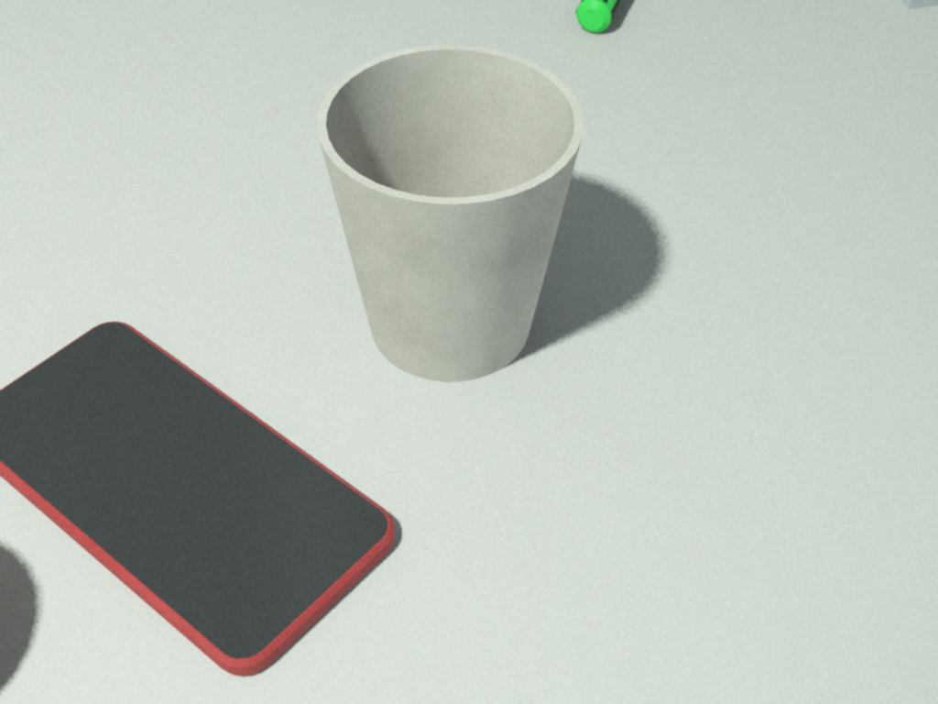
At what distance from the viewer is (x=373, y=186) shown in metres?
0.37

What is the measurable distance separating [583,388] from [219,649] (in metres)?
0.16

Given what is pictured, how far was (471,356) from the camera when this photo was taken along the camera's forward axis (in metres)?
0.43

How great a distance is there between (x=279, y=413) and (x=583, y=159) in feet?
0.63

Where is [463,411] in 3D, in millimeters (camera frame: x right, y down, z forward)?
(-2, 21, 433)

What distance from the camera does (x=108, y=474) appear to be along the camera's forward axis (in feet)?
1.31

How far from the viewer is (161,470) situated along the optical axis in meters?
0.40

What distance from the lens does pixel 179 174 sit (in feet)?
1.72

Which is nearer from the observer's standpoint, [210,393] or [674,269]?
[210,393]

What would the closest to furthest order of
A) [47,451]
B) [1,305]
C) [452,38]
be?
1. [47,451]
2. [1,305]
3. [452,38]

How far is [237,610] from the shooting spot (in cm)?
36.6

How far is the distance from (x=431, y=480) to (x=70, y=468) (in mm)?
121

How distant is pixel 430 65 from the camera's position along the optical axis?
1.392ft

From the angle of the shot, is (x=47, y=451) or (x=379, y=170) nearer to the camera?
(x=47, y=451)

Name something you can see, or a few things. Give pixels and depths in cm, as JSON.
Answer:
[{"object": "phone", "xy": [186, 495], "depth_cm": 39.5}]

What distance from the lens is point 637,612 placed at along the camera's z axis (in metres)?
0.38

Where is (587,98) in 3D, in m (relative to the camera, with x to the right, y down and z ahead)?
(0.056, -0.119, 0.566)

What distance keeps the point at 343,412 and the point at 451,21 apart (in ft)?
0.87
